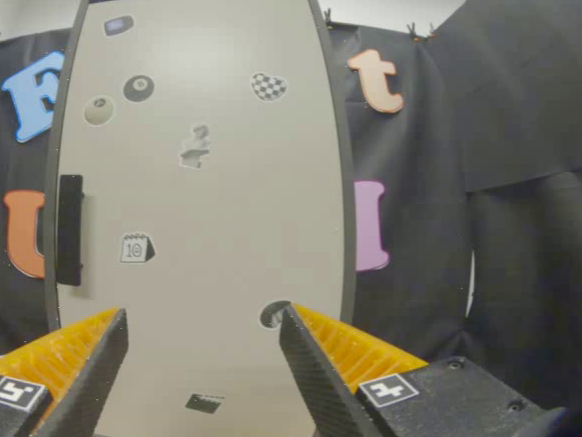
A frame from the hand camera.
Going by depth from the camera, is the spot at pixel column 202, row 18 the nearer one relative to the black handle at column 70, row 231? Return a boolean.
false
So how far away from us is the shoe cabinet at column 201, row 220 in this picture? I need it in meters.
0.409 m.
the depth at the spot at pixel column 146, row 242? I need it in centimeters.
39.2 cm or so.
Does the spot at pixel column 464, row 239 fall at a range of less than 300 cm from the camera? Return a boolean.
true
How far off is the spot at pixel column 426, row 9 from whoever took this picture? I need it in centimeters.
The depth is 155.3 cm.
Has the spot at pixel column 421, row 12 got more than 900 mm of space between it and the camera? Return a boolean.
true
